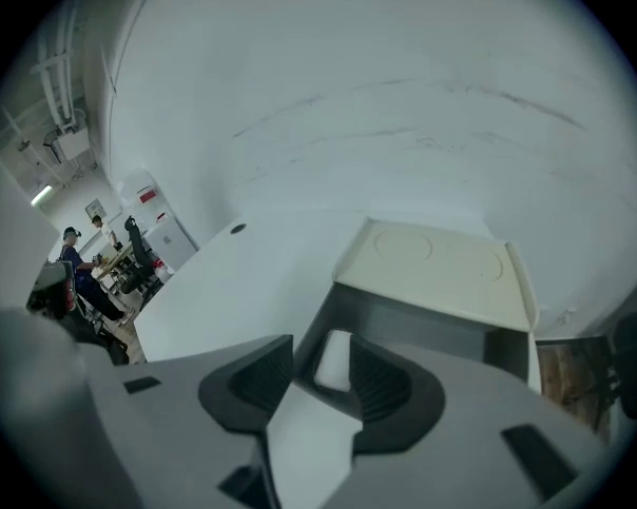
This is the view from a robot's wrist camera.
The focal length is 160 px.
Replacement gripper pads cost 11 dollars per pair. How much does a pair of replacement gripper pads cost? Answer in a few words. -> 11 dollars
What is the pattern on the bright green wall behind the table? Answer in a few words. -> The wall is white, with dark scuffs.
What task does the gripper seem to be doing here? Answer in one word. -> Packing
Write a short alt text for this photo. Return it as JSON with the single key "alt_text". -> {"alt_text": "Wide-angle view of a black-fingered gripper over a white table with an open box, and people in the background."}
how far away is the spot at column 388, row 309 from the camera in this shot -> 0.204 metres.
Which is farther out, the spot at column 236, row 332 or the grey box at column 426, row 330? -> The spot at column 236, row 332 is deeper.
